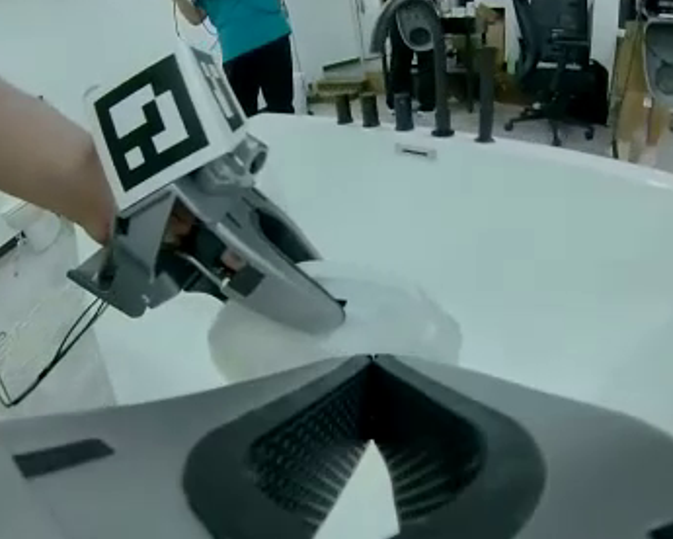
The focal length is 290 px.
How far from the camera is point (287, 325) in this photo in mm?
189

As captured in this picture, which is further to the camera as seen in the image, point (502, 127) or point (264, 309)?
point (502, 127)

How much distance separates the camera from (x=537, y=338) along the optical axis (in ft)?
1.911

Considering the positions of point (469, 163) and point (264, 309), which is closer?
point (264, 309)

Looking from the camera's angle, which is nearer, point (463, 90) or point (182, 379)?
point (182, 379)

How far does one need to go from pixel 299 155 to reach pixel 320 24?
374.6 centimetres

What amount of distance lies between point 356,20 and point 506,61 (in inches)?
106.55

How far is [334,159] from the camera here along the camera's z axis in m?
0.785

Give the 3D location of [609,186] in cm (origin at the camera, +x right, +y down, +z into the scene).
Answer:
(45.4, -12.0, 35.5)

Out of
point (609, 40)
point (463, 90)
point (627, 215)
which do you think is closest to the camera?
point (627, 215)

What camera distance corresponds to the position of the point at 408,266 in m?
0.770

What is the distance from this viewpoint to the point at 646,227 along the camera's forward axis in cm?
33.4

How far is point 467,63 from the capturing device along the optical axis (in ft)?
6.908

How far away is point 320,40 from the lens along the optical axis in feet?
10.894

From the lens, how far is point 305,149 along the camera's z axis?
856mm

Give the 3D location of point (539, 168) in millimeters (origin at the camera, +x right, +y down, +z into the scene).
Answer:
(363, -169, 430)

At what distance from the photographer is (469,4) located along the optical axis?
185.5 centimetres

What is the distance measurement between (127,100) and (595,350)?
785 millimetres

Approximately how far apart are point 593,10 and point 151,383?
3.333 metres

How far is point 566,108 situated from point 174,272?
105.25 inches

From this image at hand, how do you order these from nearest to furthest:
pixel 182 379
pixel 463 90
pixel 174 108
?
pixel 174 108 → pixel 182 379 → pixel 463 90

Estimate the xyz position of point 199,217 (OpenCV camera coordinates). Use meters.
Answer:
(-0.071, -0.025, 0.146)
